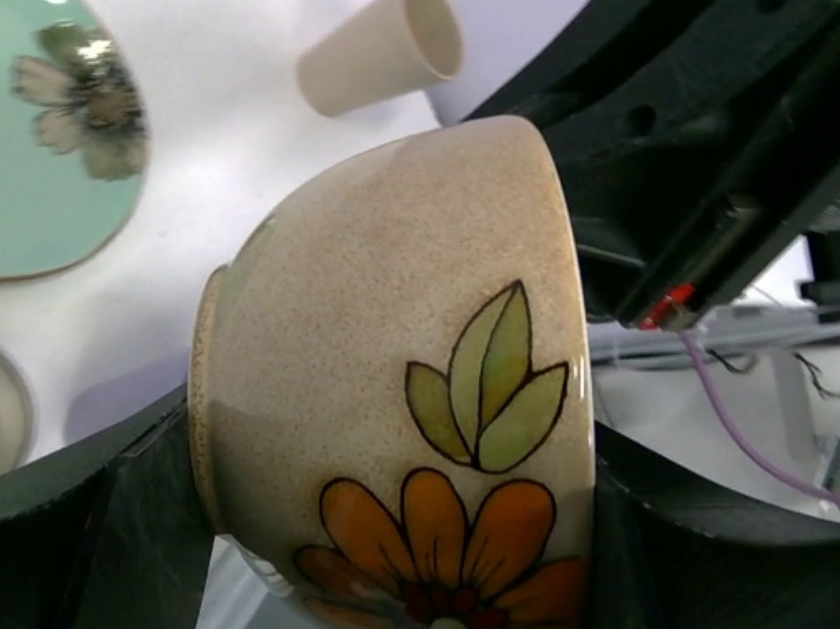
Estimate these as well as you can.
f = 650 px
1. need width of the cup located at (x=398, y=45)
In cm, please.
Looks like 7.6 centimetres.
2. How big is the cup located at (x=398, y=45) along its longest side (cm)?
Around 14.4 centimetres, longest side.
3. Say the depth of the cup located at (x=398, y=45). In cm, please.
Approximately 50.0 centimetres.
